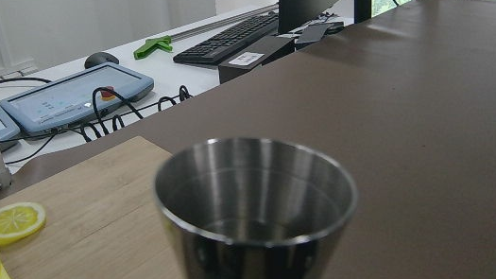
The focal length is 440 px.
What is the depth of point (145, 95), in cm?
100.5
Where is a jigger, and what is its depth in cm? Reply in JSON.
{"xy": [240, 244], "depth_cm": 16.6}
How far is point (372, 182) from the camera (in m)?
0.476
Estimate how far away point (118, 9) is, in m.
2.781
